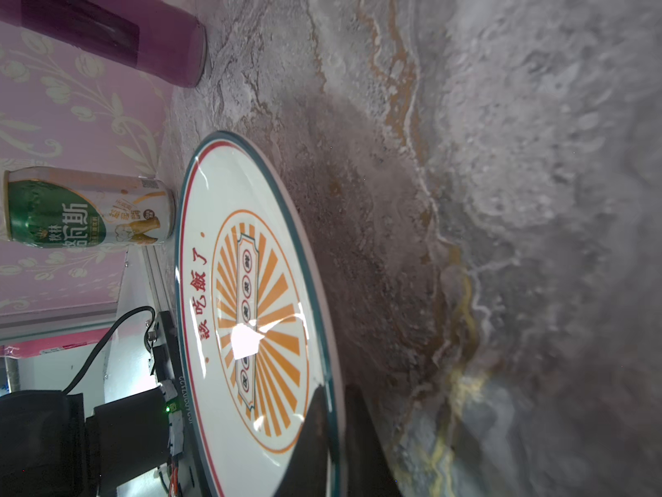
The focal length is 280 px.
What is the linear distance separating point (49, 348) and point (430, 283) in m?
0.709

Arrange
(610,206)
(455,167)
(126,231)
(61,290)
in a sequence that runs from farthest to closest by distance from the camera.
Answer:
(61,290), (126,231), (455,167), (610,206)

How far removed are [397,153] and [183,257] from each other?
0.605 ft

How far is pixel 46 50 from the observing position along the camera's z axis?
262mm

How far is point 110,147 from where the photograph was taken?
1.162 ft

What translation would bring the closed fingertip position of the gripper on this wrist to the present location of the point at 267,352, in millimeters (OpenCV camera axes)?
(-33, 1, 49)

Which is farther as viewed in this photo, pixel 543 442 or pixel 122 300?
pixel 122 300

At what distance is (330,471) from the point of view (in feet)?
0.245

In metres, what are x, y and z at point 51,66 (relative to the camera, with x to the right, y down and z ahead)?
(-0.274, -0.167, 0.274)

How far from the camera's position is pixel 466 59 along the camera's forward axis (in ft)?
0.237

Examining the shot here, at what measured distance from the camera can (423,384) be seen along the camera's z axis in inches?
3.28

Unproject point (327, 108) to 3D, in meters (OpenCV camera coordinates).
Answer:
(-0.001, -0.053, 0.111)

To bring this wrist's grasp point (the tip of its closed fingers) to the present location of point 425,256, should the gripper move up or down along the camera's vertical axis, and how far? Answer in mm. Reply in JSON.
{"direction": "up", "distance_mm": 46}

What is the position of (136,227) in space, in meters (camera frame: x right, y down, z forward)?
(-0.173, -0.018, 0.251)

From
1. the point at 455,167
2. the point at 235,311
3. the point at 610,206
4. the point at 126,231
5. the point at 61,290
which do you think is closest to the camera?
the point at 610,206

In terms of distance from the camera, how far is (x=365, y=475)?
6.1 centimetres

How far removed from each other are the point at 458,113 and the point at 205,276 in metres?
0.182

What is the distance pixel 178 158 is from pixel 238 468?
0.229 metres

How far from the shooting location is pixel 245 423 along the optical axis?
16.5 cm

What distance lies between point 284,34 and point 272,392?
16.3 centimetres

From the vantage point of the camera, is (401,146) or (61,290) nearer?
(401,146)

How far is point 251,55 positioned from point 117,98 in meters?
0.267

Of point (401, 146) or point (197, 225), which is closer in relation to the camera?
point (401, 146)

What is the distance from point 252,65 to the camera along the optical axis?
0.505 feet

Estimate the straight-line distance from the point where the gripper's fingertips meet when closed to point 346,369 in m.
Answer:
0.013

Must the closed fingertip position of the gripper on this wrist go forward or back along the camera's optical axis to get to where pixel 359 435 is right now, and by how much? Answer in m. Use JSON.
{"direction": "back", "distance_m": 0.024}

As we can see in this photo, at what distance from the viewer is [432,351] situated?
3.20 inches
